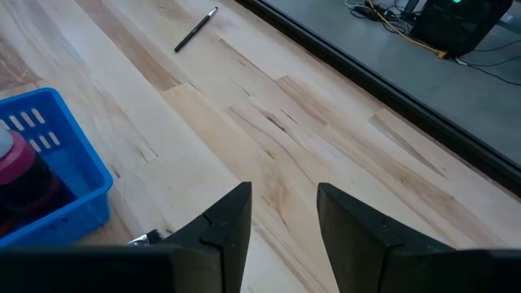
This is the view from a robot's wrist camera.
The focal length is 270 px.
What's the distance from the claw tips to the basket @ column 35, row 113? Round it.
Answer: 22 cm.
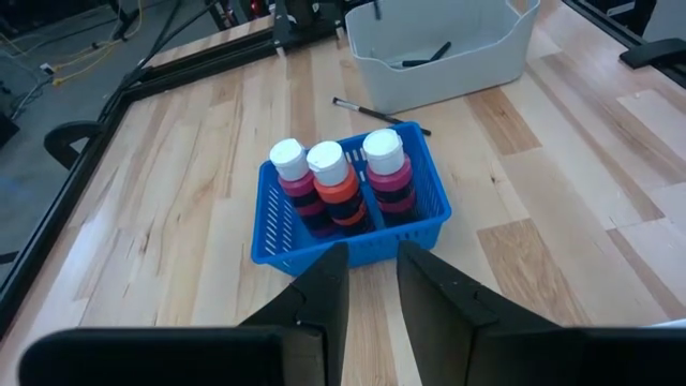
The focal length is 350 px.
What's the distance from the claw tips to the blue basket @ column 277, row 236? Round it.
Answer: 21 cm.
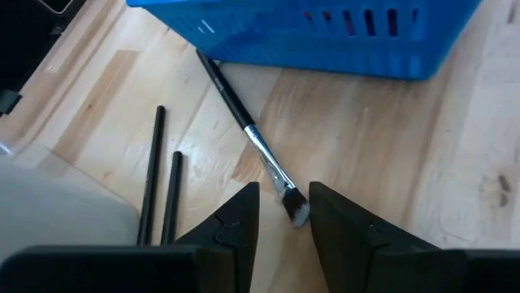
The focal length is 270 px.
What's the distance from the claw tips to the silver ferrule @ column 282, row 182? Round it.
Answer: 1 cm.
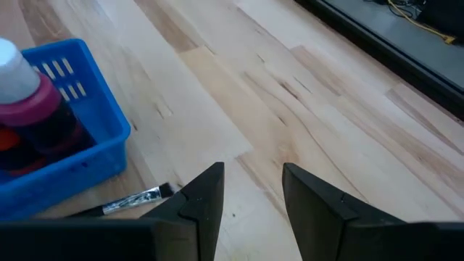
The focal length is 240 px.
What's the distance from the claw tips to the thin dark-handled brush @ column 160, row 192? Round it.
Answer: 10 cm.
